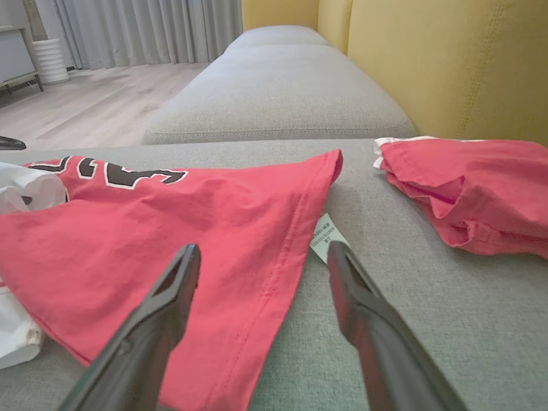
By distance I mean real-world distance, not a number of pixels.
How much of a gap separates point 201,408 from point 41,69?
11.416ft

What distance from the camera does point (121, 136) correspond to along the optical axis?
1563 millimetres

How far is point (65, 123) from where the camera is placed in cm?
179.9

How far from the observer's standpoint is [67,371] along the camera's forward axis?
154mm

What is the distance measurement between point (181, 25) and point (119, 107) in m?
1.729

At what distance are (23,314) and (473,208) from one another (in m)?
0.287

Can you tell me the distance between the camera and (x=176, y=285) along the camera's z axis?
8.5 cm

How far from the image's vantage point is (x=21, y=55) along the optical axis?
234.0 centimetres

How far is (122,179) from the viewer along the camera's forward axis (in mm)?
236

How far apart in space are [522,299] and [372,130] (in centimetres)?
44.4

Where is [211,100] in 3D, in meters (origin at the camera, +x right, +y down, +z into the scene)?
(-0.131, -0.220, 0.670)

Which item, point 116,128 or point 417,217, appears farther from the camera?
point 116,128

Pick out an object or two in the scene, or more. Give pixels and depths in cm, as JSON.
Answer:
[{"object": "yellow backrest", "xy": [488, 50], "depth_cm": 49.2}]

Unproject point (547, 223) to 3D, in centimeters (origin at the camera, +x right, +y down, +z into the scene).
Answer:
(16.5, 1.1, 19.1)

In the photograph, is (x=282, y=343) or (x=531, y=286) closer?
(x=282, y=343)

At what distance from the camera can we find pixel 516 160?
25.9 cm

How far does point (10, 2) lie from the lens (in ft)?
8.447

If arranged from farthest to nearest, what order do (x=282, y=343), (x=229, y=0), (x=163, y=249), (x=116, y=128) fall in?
(x=229, y=0) → (x=116, y=128) → (x=163, y=249) → (x=282, y=343)
